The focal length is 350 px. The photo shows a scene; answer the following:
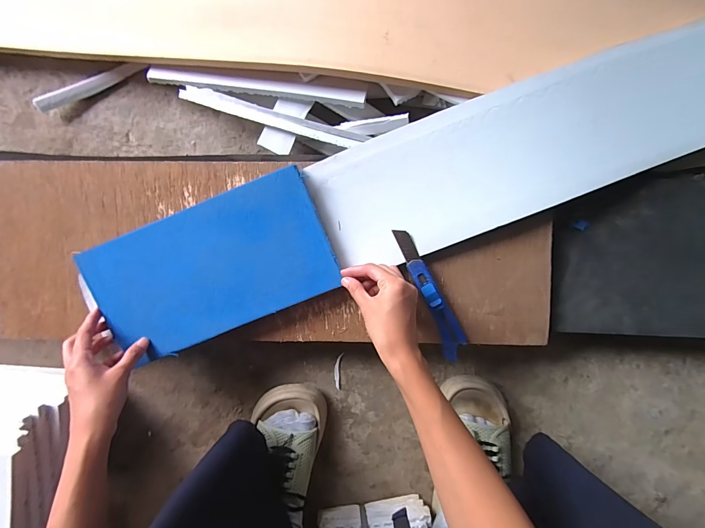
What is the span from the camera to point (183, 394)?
522 millimetres

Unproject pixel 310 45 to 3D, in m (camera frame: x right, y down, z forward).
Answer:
(-0.054, -0.279, 0.439)

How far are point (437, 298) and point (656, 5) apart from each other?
48.3 centimetres

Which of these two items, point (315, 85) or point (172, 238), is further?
point (315, 85)

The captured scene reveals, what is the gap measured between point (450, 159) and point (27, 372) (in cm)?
69.3

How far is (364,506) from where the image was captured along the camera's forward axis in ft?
1.698

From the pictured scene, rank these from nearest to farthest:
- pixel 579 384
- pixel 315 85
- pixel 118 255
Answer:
pixel 118 255
pixel 315 85
pixel 579 384

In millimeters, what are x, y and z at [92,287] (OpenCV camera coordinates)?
(-308, 28, 409)

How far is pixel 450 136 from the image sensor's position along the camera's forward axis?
40.4 cm

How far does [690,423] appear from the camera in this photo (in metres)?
0.514

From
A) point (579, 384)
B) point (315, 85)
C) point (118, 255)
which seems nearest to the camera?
point (118, 255)

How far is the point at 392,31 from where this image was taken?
1.382 feet

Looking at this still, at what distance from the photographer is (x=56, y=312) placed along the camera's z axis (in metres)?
0.445

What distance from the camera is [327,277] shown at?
410mm

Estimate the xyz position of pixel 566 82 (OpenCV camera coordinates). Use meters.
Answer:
(0.254, -0.216, 0.409)

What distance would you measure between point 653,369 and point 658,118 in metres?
0.355

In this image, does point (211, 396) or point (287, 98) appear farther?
point (211, 396)

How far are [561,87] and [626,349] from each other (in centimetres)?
38.3

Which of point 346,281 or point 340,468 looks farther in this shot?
point 340,468

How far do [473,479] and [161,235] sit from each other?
405 millimetres

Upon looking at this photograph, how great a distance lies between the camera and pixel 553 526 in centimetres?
37.9

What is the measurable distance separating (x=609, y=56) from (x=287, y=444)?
642 mm

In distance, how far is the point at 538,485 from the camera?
406 mm
